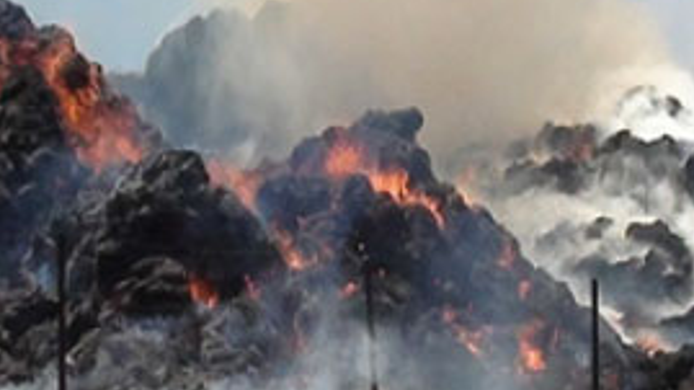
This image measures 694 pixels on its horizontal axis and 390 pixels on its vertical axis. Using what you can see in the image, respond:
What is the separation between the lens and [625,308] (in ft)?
132

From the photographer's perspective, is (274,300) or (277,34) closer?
(274,300)

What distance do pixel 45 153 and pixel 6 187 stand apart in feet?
2.97

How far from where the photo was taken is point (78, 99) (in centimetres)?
3329

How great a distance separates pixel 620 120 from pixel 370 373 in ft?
85.5

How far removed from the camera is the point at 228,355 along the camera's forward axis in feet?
88.3

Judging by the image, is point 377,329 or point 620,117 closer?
point 377,329

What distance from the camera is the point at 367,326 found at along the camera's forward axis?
26.6 metres

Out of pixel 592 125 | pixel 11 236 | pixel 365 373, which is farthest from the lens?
pixel 592 125

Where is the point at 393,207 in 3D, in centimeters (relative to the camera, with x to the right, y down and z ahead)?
(75, 21, 3001)

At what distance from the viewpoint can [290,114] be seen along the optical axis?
5011 centimetres

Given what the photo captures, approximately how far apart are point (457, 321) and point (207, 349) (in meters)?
4.19

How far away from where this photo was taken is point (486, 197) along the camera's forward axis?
155 ft

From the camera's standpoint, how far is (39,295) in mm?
28806

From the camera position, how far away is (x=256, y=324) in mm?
27645

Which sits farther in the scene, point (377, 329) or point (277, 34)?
point (277, 34)

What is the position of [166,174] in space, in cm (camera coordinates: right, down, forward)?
(-287, -33, 2942)

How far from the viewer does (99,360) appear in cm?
2697

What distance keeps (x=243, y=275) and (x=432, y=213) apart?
3.73m

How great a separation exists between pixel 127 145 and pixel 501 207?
14.8 meters

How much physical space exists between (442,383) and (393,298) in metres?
1.83

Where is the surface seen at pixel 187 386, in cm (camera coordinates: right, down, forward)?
(-226, 269, 2613)

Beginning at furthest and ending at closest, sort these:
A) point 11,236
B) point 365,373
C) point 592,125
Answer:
point 592,125
point 11,236
point 365,373
